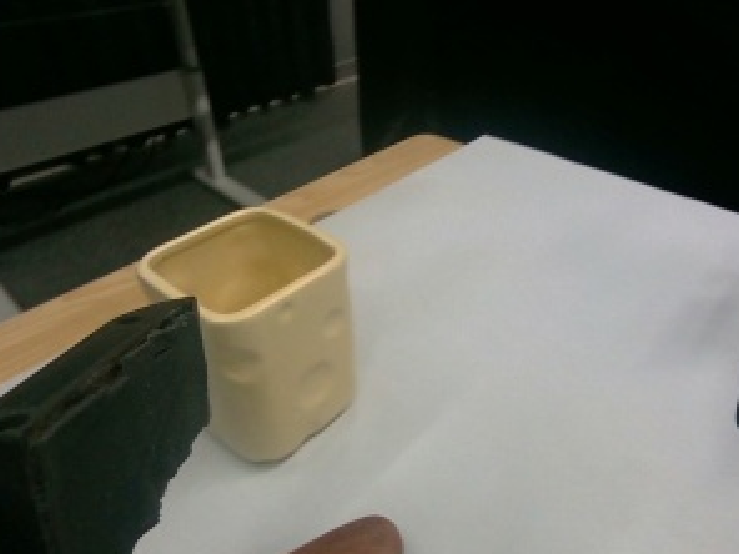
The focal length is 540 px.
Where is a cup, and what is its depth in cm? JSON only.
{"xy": [258, 265], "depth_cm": 31.5}
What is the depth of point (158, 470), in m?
0.078
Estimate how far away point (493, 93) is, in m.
0.935
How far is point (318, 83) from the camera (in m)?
2.575
